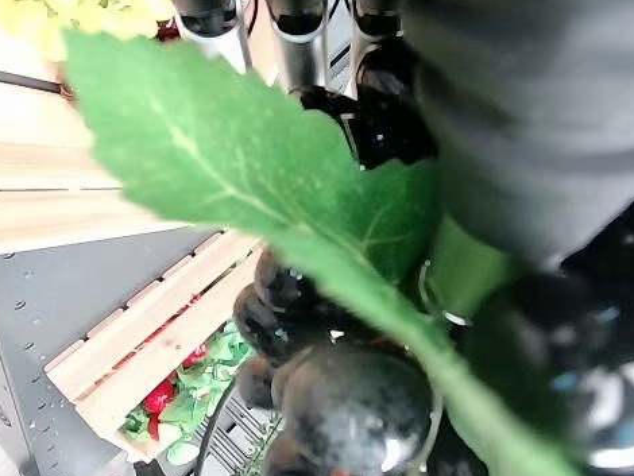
### how far away is the spot at pixel 623,225 from the camera in this shot
2.4 inches from the camera.

### What's the depth to the spot at pixel 567,24?
Approximately 1.6 inches.

### Tell me the distance between the spot at pixel 375,305 and the spot at pixel 567,24.
Looks like 1.8 inches.

